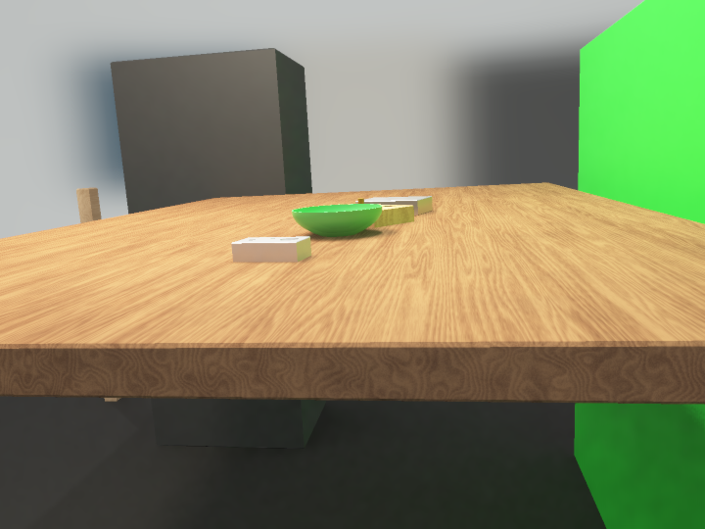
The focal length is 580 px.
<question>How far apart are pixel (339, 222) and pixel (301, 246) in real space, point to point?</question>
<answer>126 mm</answer>
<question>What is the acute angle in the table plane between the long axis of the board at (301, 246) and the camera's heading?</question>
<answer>72°</answer>
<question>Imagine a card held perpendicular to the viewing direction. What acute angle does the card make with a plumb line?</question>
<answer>10°</answer>
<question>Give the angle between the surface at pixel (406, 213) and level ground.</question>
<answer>90°</answer>
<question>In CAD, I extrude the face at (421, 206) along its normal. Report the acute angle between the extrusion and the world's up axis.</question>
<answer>90°</answer>
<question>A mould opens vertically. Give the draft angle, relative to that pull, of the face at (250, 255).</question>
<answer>0°</answer>
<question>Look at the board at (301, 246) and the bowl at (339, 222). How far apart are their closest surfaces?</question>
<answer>96 mm</answer>
